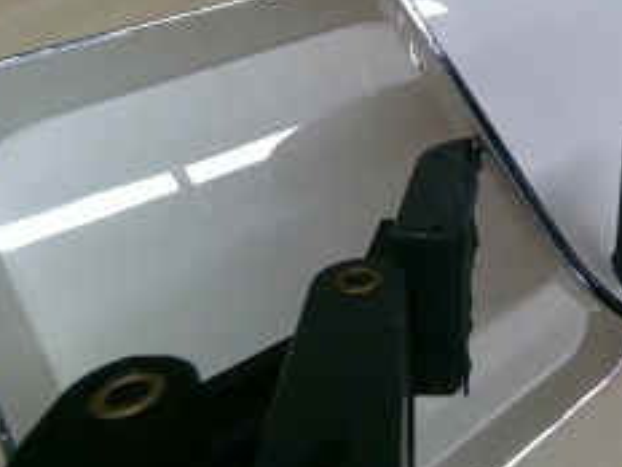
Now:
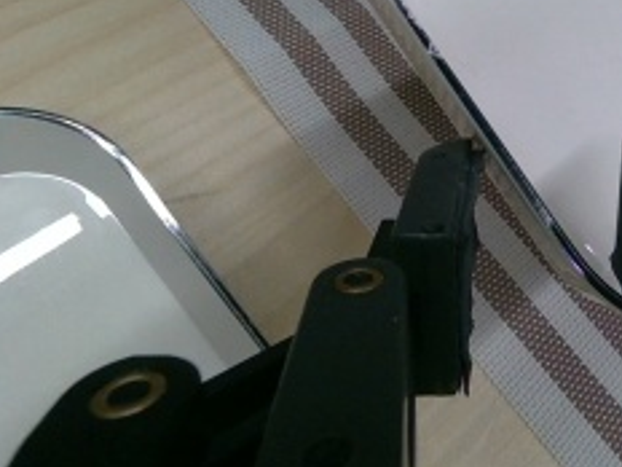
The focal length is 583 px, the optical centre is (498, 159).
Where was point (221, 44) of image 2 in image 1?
out of view
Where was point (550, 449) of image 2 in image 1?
out of view
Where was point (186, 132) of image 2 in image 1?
hidden
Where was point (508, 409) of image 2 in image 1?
out of view
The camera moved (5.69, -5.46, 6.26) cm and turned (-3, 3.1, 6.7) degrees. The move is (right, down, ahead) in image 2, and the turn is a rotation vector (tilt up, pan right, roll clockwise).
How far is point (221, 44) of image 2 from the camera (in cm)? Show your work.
In image 1: out of view, so can't triangulate
Depth by eye ≈ 18.6 cm
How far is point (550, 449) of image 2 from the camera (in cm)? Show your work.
In image 1: out of view, so can't triangulate
Depth by eye ≈ 16.2 cm
